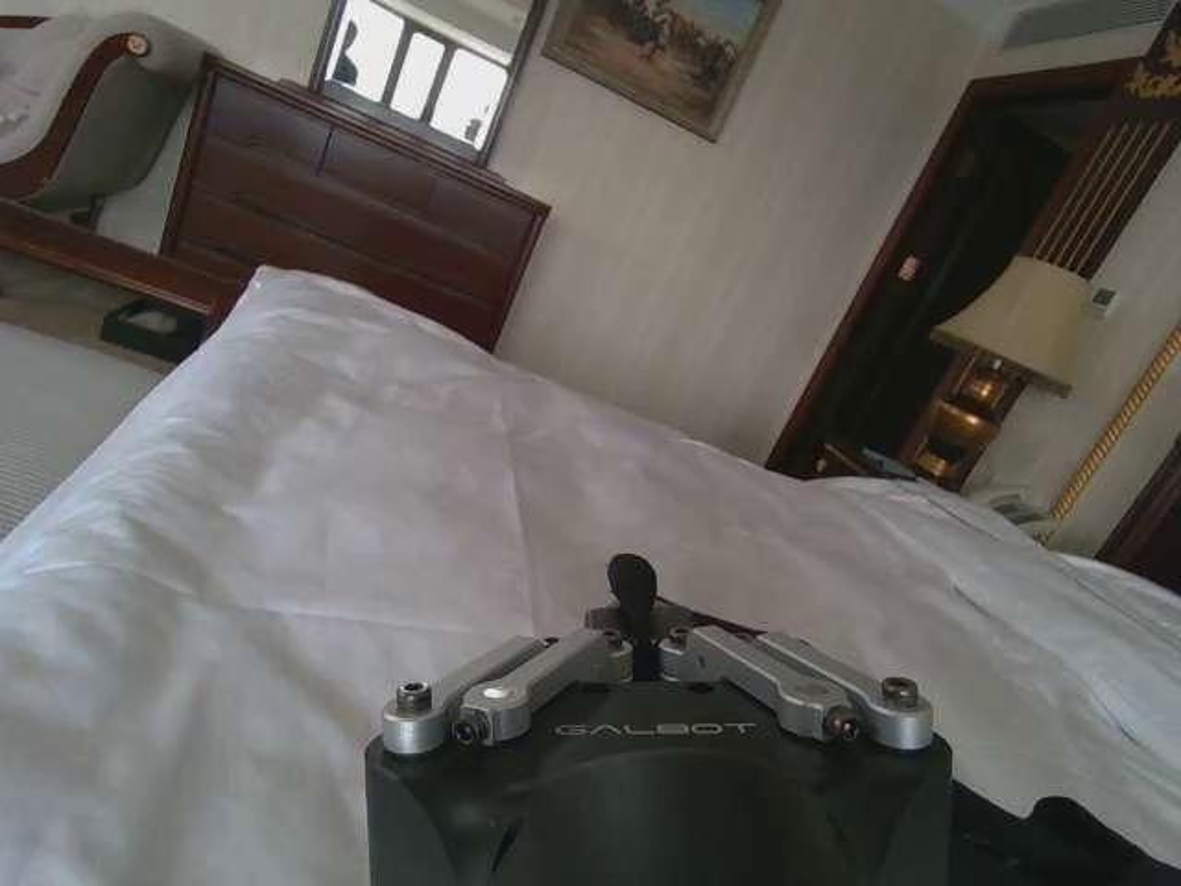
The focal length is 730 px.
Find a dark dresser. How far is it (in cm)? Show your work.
Position in the image: (292, 179)
Edge pixels: (185, 157), (522, 272)
Size in the image = sqrt((522 - 185)**2 + (272 - 157)**2) = 356 px
True size ~ 114.4 cm
Distance = focal length * true size / size in the image = 730 * 114.4 / 356 = 234.6 cm
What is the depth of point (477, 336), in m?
2.726
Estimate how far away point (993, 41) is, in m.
3.118
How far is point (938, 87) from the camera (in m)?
3.192
